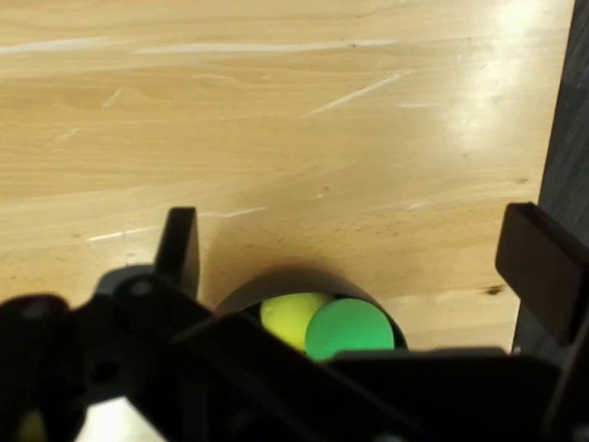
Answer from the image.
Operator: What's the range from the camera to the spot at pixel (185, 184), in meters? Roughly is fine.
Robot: 0.42 m.
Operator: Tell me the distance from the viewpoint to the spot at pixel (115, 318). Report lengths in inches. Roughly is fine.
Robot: 4 in.
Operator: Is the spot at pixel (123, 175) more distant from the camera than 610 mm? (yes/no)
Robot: No.
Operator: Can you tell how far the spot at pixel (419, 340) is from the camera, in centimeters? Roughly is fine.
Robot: 51 cm.
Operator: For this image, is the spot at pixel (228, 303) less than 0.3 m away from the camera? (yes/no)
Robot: No.
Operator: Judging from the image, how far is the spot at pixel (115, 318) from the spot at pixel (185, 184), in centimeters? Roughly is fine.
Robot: 32 cm.
